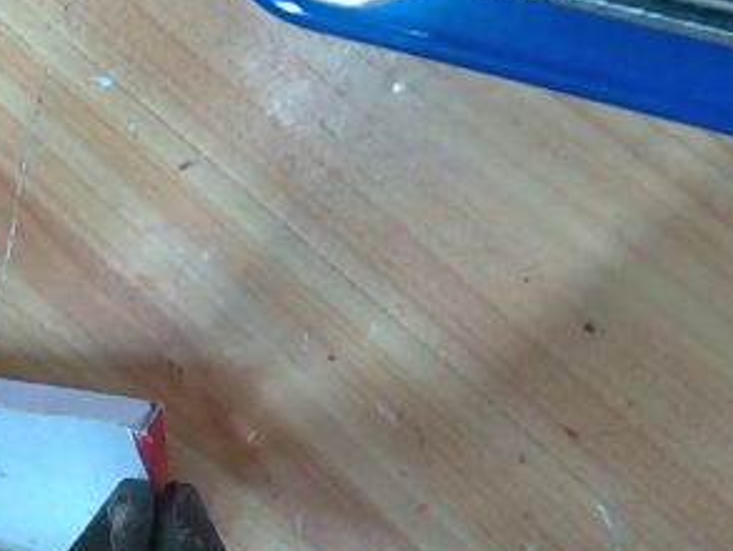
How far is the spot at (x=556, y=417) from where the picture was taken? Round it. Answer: 14 centimetres
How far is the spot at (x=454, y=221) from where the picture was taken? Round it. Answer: 13 centimetres
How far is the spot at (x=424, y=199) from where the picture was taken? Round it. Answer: 13 centimetres
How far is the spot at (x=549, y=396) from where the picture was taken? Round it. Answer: 14 centimetres
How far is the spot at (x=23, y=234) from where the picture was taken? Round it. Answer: 15 centimetres
